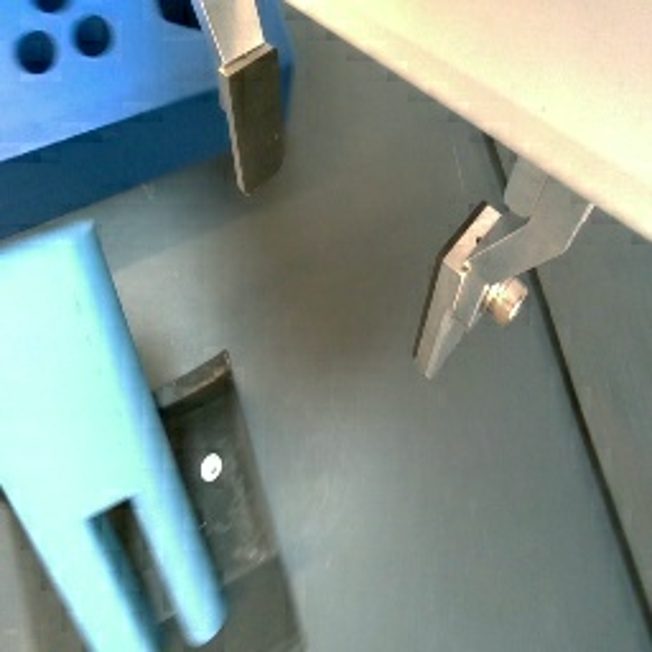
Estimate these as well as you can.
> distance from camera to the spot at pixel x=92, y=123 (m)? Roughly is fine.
About 0.19 m
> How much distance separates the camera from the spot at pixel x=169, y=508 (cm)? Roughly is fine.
About 16 cm
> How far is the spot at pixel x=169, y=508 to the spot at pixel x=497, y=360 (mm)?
About 209 mm
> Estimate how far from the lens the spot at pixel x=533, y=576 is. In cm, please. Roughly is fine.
About 24 cm
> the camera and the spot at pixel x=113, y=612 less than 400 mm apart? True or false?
True
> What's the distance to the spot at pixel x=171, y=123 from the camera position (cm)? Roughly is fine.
About 21 cm
